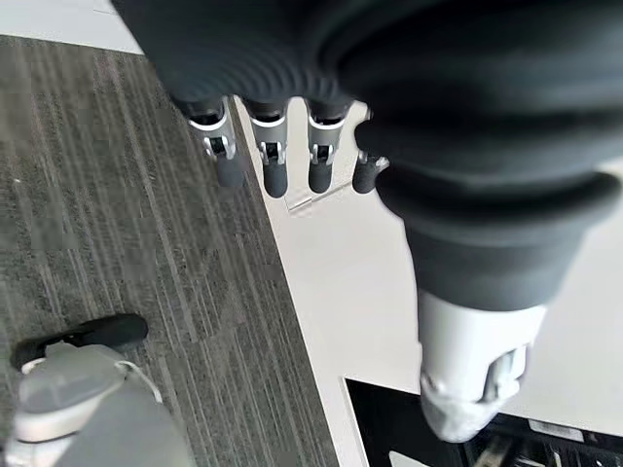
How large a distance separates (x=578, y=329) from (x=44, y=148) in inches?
33.37

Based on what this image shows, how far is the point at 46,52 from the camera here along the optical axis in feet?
1.79

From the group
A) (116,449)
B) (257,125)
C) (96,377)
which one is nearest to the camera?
(257,125)

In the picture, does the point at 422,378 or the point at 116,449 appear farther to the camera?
the point at 116,449

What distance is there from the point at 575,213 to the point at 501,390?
0.123ft

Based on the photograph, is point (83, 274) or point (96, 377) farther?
point (83, 274)

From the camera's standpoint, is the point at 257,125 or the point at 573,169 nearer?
the point at 573,169

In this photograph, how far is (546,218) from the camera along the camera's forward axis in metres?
0.04

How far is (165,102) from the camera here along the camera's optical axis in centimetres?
66.7

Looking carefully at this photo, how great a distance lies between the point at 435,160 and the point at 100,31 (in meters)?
0.80

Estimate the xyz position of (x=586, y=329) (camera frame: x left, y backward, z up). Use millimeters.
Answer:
(-309, -346, -92)

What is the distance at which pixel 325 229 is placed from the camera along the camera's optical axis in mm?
641

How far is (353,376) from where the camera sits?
0.67 meters

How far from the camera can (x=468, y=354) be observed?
5.8 cm

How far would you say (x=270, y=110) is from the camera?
120 millimetres

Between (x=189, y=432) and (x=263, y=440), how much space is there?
0.550 feet

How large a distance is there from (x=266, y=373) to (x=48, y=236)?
49.6 cm

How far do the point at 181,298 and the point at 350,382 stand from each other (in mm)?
414

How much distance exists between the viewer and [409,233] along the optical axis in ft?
0.20

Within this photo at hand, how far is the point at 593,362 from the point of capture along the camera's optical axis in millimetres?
347

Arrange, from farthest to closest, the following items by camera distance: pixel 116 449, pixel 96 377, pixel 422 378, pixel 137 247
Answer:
pixel 137 247 > pixel 96 377 > pixel 116 449 > pixel 422 378

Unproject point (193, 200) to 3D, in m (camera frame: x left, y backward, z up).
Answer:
(0.278, -0.668, 0.108)

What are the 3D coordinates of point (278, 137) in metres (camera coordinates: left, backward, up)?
(0.019, -0.143, 0.053)
